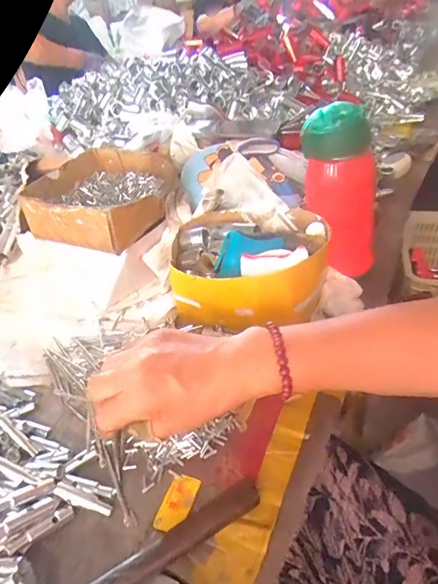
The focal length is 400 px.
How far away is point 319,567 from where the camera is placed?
419mm

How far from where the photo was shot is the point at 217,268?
0.452 m

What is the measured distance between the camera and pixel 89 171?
62.4 cm

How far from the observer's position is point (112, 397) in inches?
12.77

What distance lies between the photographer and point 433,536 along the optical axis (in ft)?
1.332

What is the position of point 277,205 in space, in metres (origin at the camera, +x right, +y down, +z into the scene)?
(0.071, -0.106, 0.492)

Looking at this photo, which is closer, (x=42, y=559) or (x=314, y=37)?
(x=42, y=559)

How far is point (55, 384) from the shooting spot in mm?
454

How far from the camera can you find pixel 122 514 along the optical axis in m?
0.325

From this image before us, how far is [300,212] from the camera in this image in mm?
483

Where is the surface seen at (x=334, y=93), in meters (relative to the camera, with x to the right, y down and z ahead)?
(0.306, -0.526, 1.064)

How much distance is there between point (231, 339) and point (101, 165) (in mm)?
429

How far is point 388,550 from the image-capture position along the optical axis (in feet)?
1.307

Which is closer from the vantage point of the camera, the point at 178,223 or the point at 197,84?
the point at 178,223

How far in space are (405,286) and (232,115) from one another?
55.2cm

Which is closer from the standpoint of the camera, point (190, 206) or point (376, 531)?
point (376, 531)

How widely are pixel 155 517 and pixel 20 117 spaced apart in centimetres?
86.8

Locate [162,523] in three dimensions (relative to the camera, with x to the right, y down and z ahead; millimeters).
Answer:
(-44, 182, 316)

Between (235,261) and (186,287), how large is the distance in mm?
61

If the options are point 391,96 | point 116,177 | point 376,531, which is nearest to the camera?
point 376,531

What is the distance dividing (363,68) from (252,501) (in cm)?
128.6

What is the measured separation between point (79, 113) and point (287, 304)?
69.1 cm

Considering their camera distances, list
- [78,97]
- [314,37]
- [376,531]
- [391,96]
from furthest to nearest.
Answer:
1. [314,37]
2. [391,96]
3. [78,97]
4. [376,531]
